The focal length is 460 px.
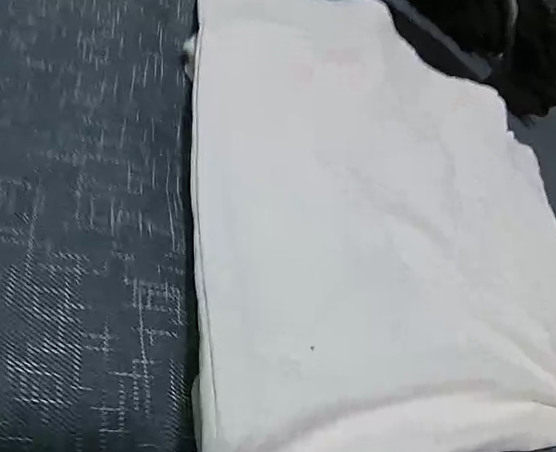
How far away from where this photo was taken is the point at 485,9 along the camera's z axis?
1.868 feet

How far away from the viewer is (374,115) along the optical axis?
0.259 m

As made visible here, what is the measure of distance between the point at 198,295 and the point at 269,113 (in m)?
0.099

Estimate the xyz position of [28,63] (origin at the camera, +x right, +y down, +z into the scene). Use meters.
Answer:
(-0.090, -0.069, 0.151)

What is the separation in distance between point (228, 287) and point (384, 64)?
0.222m

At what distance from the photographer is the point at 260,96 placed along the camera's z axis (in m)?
0.207

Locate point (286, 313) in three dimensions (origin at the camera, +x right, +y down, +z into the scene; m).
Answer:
(0.003, 0.030, 0.159)

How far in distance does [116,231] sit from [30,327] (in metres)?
0.043

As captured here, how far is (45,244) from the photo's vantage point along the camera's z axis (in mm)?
121

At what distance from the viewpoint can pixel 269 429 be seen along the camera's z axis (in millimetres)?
132

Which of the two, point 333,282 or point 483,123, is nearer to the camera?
point 333,282

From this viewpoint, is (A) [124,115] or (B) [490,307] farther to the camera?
(B) [490,307]

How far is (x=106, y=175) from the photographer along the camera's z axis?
14.7 centimetres

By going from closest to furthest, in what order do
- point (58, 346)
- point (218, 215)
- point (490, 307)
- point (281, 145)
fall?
point (58, 346) → point (218, 215) → point (281, 145) → point (490, 307)

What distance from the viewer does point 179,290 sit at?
5.58 inches

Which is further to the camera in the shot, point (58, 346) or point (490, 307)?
point (490, 307)

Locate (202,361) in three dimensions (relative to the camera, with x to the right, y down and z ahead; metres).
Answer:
(-0.022, 0.040, 0.130)

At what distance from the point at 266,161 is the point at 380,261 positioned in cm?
6.8

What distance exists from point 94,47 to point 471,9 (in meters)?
0.569

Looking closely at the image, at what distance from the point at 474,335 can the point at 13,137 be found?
0.775ft

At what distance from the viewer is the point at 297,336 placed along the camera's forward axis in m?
0.156

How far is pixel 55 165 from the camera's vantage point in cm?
13.7

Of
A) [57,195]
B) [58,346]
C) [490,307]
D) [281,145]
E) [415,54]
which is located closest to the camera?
[58,346]
